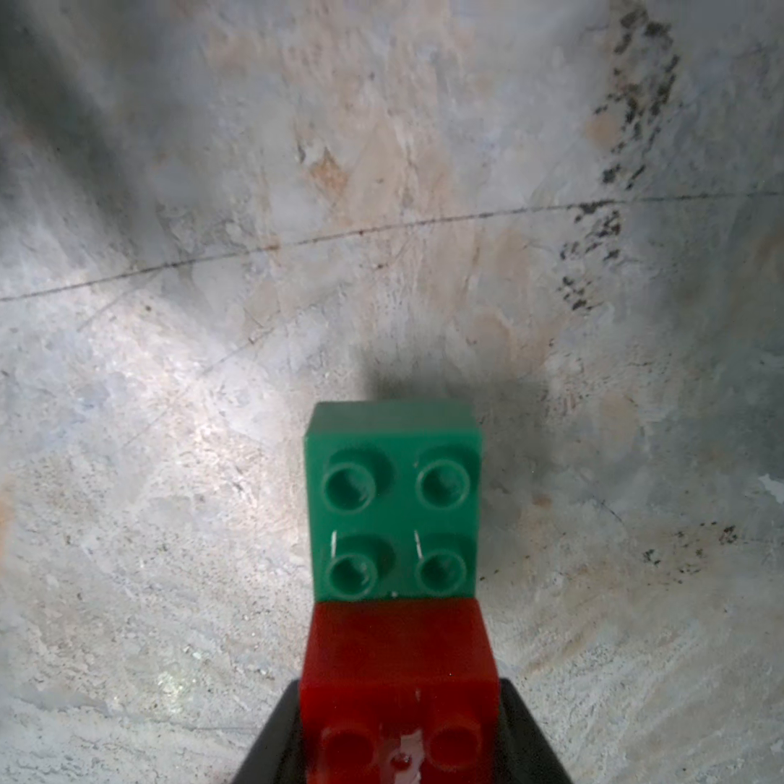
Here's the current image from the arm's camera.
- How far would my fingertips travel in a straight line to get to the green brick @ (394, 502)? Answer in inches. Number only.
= 1.5
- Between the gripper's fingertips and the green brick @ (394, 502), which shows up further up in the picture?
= the green brick @ (394, 502)
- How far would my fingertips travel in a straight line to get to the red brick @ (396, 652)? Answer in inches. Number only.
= 0.8
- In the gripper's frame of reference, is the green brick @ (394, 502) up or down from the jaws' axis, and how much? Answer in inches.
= up: 1.5
